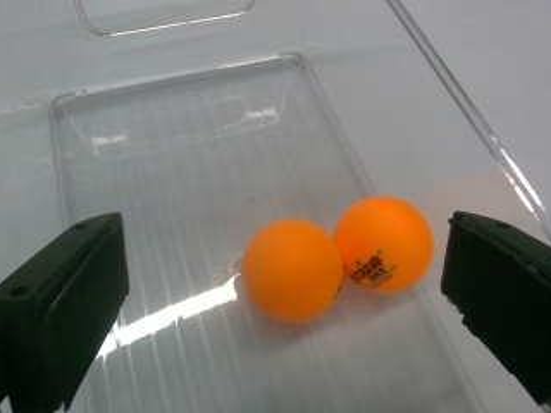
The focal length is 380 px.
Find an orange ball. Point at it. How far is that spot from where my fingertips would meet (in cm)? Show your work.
Where the fingertips would meet: at (280, 231), depth ≈ 11.4 cm
Orange ball: at (291, 260), depth ≈ 13.8 cm
Forward = object depth - fingertip depth = 13.8 - 11.4 = 2.4 cm
Right of the fingertips ≈ 0.7 cm
Down from the fingertips ≈ 1.3 cm
Distance = sqrt(forward^2 + right^2 + down^2) = sqrt(2.4^2 + 0.7^2 + 1.3^2) = 2.8 cm
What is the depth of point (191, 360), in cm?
16.0
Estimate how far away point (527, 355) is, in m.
0.071
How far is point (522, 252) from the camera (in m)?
0.073
